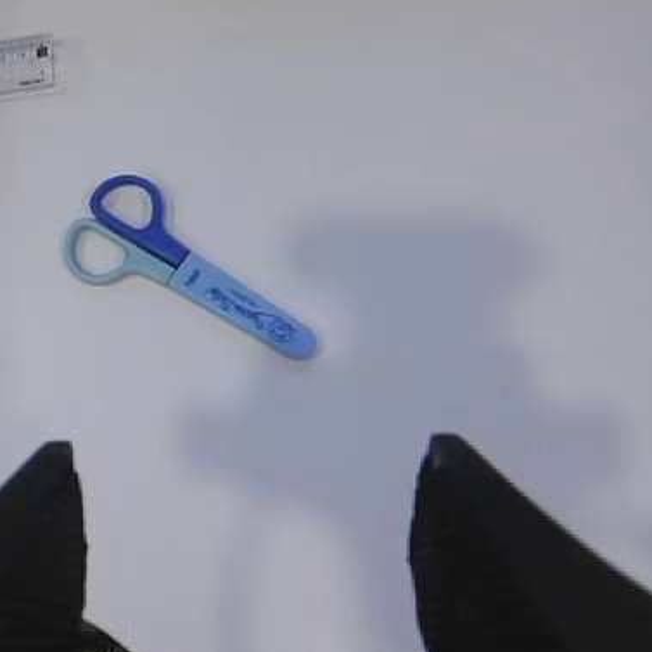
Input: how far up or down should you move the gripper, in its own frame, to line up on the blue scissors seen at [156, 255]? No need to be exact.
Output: The TCP, moving up or down in the end effector's frame to center on the blue scissors seen at [156, 255], needs to go 3 in down.
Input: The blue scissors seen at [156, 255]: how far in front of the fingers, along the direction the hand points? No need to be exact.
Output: Projected onto the approach axis, the distance from the fingertips to the blue scissors seen at [156, 255] comes to 10 in.
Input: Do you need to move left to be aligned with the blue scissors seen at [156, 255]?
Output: Yep.
